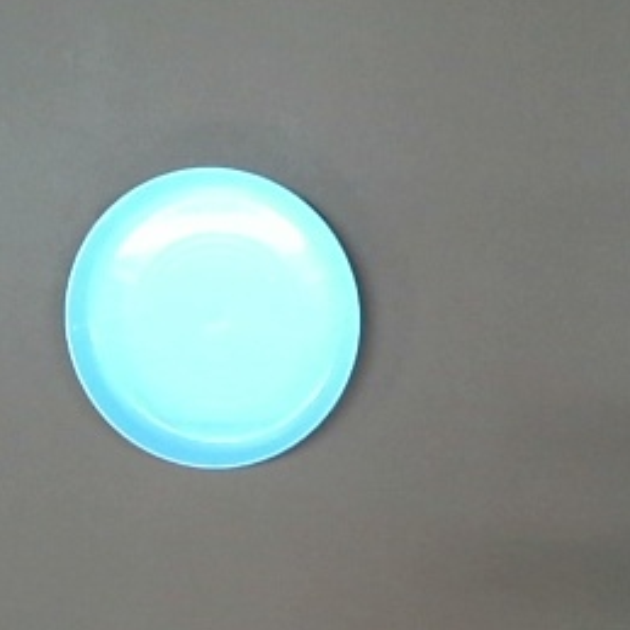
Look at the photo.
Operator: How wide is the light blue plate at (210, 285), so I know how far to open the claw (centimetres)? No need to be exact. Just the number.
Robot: 18
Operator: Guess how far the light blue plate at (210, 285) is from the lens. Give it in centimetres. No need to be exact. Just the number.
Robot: 59
